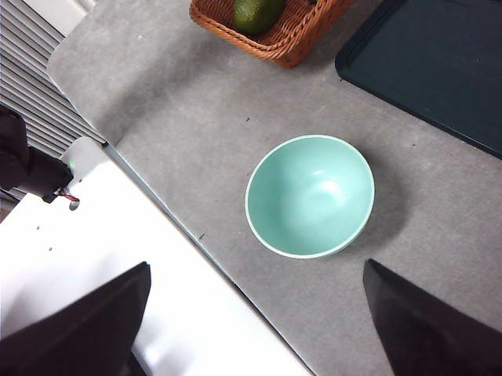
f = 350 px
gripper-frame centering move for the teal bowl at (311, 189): 6 centimetres to the right, 7 centimetres down
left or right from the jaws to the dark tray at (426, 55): right
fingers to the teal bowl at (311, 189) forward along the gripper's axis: 24 centimetres
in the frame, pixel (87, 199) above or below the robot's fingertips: above
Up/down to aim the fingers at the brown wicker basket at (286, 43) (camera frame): up
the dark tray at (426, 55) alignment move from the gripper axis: 18 centimetres to the right, 7 centimetres up
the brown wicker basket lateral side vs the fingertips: right
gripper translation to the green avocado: 0 centimetres to the left, 11 centimetres up, 39 centimetres forward
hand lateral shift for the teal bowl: 6 centimetres to the right
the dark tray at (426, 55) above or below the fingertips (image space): above
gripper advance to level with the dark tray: 30 centimetres
